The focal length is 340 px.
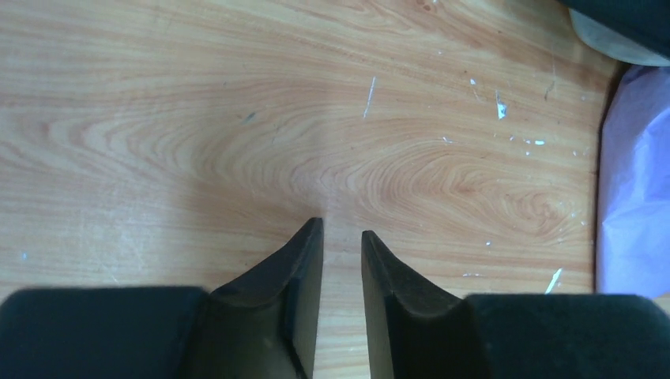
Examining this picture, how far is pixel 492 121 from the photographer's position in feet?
0.70

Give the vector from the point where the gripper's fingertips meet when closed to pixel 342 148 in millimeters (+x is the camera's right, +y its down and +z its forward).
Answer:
(1, -41, 27)

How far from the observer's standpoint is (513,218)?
227mm

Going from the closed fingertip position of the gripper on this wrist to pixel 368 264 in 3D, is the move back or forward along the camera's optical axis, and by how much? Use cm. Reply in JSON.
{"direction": "back", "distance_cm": 3.1}

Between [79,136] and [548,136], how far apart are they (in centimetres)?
26.7

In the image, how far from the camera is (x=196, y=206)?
152mm

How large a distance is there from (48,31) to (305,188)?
0.12 metres

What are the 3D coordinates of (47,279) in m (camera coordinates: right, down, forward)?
(-0.116, 0.034, 0.133)

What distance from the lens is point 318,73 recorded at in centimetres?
16.7

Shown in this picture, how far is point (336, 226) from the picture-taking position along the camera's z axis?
0.18 meters

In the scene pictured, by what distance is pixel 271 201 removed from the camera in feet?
0.54

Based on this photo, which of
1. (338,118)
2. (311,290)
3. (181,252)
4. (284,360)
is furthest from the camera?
(338,118)

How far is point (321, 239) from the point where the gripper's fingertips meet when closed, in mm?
24

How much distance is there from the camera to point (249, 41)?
15.4 cm

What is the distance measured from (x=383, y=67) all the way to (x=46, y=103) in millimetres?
148

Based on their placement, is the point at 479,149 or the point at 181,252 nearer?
the point at 181,252

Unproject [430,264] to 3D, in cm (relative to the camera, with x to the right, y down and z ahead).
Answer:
(5.4, 4.3, 20.4)

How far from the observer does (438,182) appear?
0.20m

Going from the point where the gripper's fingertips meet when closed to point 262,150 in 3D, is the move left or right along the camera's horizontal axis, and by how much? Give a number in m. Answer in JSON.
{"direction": "left", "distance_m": 0.036}

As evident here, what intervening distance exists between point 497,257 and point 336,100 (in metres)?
0.15

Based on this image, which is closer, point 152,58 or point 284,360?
point 284,360

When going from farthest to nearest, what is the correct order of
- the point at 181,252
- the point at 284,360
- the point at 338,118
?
the point at 338,118
the point at 181,252
the point at 284,360

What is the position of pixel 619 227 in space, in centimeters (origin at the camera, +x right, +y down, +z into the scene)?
(19.9, 2.5, 24.1)

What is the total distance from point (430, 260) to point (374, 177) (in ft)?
0.21

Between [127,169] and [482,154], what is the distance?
191 millimetres

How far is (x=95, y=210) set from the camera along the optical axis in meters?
0.14

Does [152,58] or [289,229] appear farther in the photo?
[289,229]
